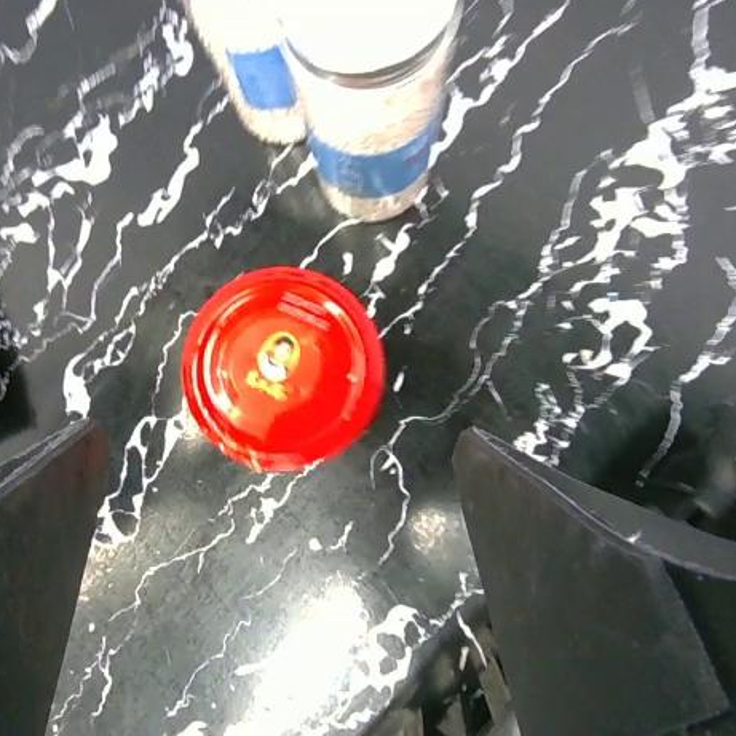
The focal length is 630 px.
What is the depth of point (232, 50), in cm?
26.1
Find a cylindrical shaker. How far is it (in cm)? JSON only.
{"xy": [368, 34], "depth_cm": 19.1}
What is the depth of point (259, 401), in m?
0.200
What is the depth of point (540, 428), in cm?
31.2
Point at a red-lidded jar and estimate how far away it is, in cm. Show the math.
Location: (283, 356)
Edge pixels: (189, 403), (375, 332)
Span in pixels = sqrt((375 - 189)^2 + (403 - 332)^2) = 199 px
Real span: about 6.4 cm
Depth = focal length * real span / span in pixels = 630 * 6.4 / 199 = 20.3 cm
